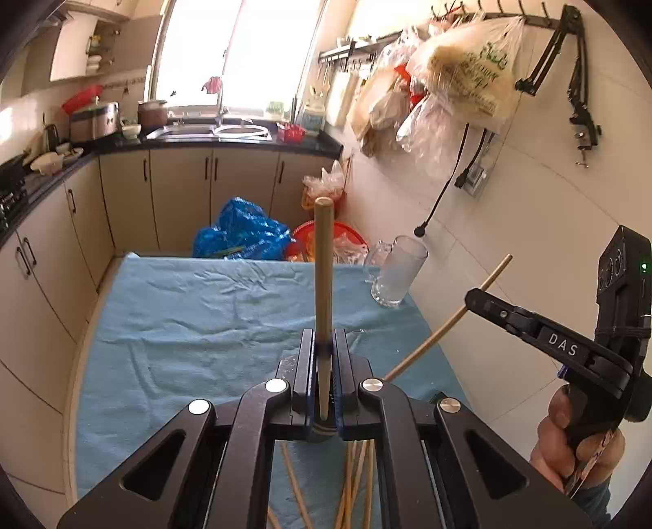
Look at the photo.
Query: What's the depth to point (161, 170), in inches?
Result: 42.4 in
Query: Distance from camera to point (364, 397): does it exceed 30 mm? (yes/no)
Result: Yes
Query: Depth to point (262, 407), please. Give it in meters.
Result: 0.063 m
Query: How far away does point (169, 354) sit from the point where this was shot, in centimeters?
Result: 33.9 cm
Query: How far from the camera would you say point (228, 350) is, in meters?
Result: 0.384 m
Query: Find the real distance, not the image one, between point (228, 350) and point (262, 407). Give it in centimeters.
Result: 36.3 cm
